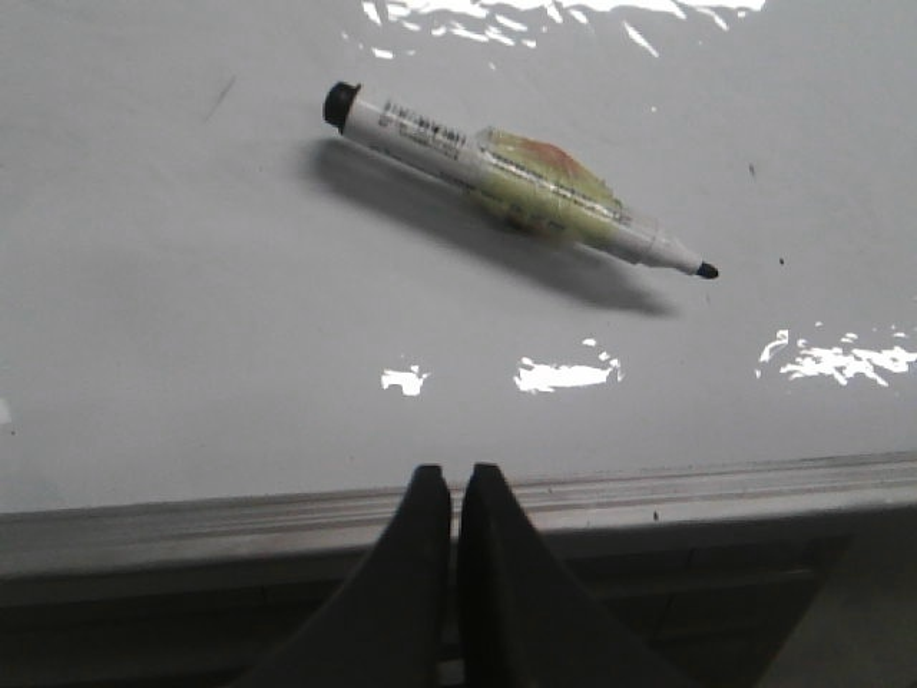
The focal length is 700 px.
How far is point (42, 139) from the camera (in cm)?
21.3
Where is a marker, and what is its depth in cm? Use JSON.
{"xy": [520, 178], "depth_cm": 21.0}
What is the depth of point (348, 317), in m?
0.224
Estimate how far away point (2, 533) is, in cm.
20.4
